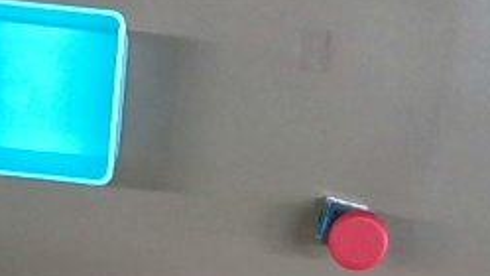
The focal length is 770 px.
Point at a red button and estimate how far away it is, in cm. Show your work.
Position in the image: (359, 235)
Endpoints: (327, 241), (388, 241)
Size in pixels = 388 - 327 = 61 px
Actual size: about 3.9 cm
Depth = focal length * actual size / size in pixels = 770 * 3.9 / 61 = 49.2 cm
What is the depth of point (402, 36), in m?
0.545
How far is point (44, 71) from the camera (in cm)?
53.9
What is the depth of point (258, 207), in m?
0.558
